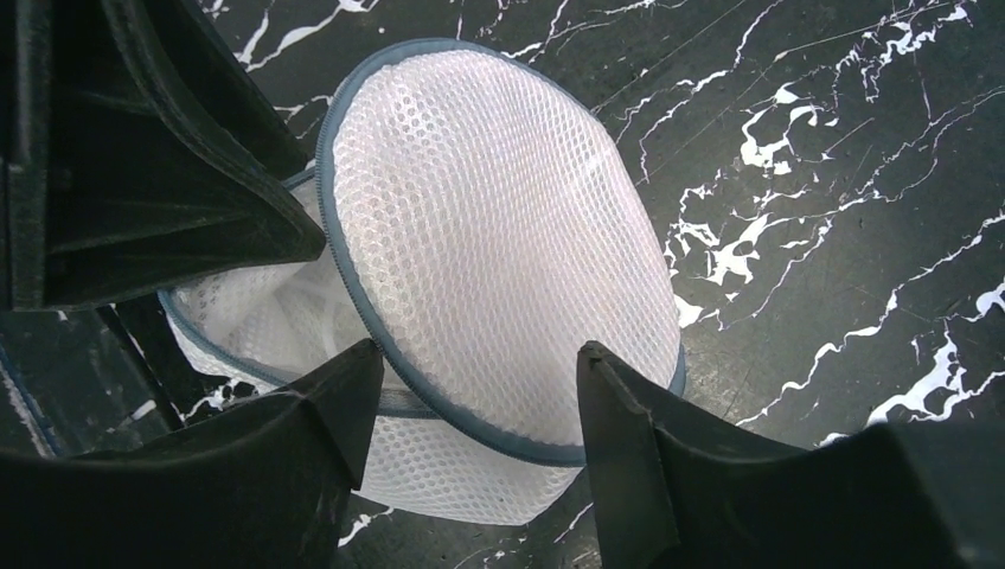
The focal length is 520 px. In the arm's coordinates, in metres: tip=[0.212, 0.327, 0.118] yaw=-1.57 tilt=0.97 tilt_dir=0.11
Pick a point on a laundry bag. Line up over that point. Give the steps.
Laundry bag: pixel (490, 266)
Where the gripper would land: (476, 350)
Error right in the image: about 0.003 m
Error up in the image: about 0.026 m
Image right, in the arm's axes = (cos(yaw), sin(yaw)) = (cos(-1.57), sin(-1.57)) = (0.001, -1.000)
Image up, in the arm's axes = (-sin(yaw), cos(yaw)) = (1.000, 0.001)
Move = error right * image right + error up * image up = 0.003 * (0.001, -1.000) + 0.026 * (1.000, 0.001) = (0.026, -0.003) m
Target = tip + move = (0.212, 0.327) + (0.026, -0.003) = (0.238, 0.324) m
Length of the move = sqrt(0.026^2 + (-0.003)^2) = 0.026 m
Lined up before the move (within 0.02 m)? 0.026 >= 0.02, so no
